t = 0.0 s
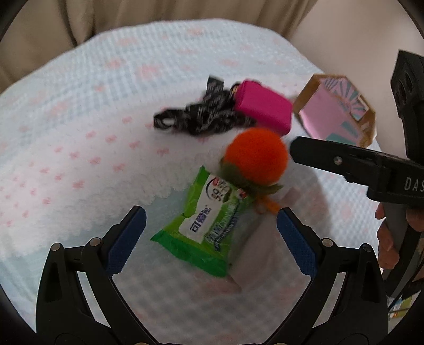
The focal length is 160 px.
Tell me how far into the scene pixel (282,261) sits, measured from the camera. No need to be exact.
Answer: 0.16 metres
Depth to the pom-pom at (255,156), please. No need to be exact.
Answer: 0.16 metres
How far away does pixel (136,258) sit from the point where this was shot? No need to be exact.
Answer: 0.13 metres
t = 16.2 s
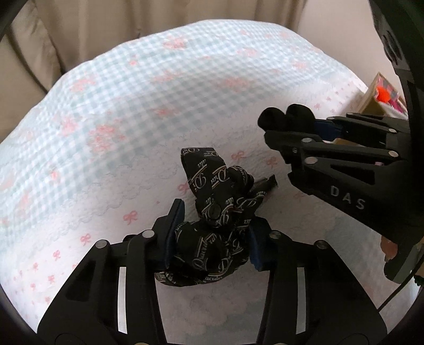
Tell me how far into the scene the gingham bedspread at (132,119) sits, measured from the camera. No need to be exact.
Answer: 0.20 metres
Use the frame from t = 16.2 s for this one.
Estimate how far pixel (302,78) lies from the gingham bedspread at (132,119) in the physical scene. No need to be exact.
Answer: 0.36 metres
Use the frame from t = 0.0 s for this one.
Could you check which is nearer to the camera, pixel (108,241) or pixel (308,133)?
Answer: pixel (108,241)
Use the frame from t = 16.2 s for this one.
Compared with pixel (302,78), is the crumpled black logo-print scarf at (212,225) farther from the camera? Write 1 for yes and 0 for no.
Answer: 0
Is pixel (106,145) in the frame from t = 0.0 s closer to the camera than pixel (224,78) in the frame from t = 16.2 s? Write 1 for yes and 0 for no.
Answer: 1
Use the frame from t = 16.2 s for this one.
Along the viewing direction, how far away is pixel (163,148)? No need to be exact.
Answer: 0.18 metres
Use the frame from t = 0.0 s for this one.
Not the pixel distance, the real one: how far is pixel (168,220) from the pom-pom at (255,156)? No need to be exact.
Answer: 0.11 metres
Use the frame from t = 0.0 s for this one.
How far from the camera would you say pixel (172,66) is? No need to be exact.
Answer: 0.30 metres
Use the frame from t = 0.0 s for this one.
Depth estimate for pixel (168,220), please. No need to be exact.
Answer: 0.16 metres
